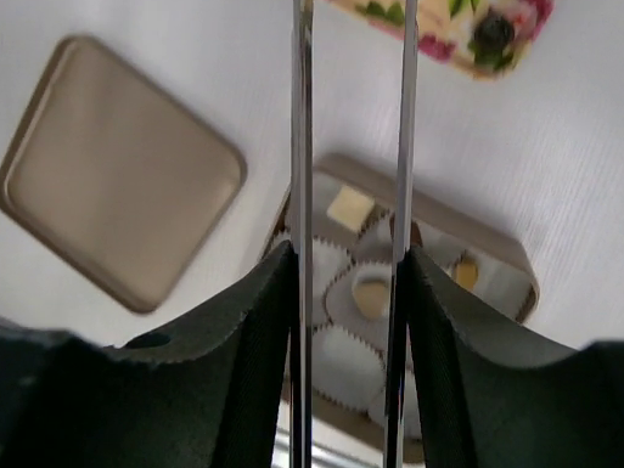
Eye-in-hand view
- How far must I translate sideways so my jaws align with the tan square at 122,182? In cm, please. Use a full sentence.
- To be in line with the tan square at 122,182, the fingertips should slide 20.2 cm to the left.
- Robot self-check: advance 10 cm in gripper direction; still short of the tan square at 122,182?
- yes
